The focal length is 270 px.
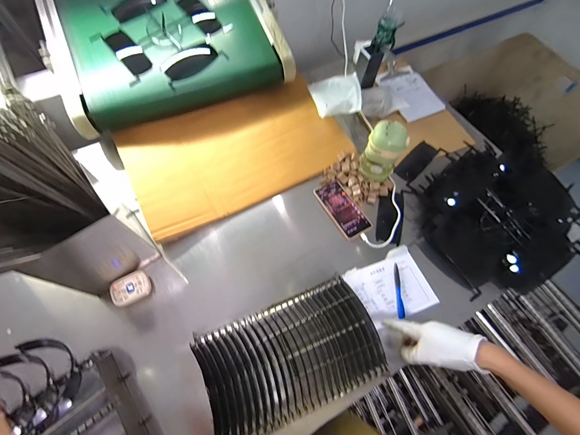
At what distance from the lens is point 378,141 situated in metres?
0.626

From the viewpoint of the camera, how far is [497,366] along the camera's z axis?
14.99 inches

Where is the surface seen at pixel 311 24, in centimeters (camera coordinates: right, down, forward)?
(8.0, -72.0, 102.0)

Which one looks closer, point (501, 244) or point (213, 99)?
point (501, 244)

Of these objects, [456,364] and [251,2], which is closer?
[456,364]

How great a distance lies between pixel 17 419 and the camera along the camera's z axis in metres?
0.424

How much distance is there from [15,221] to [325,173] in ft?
2.032

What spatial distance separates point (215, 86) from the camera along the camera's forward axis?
2.459ft

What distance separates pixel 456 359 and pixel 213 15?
97.9 cm

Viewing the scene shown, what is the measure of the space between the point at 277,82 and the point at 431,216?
56.3 centimetres

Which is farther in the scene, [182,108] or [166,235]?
[182,108]

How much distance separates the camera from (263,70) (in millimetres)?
777

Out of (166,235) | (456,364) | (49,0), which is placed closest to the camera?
(456,364)

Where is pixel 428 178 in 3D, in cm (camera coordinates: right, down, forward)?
(35.7, -10.2, 70.6)

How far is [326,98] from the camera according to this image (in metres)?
0.790

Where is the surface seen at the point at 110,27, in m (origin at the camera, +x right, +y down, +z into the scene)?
(-0.478, -0.506, 0.729)

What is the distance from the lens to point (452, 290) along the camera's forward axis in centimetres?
65.8

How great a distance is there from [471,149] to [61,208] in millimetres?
932

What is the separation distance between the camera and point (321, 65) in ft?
3.687

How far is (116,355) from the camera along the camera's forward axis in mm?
542

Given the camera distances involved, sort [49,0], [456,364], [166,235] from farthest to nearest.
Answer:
1. [49,0]
2. [166,235]
3. [456,364]

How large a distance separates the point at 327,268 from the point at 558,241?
0.559 meters

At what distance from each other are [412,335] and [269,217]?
0.401 meters
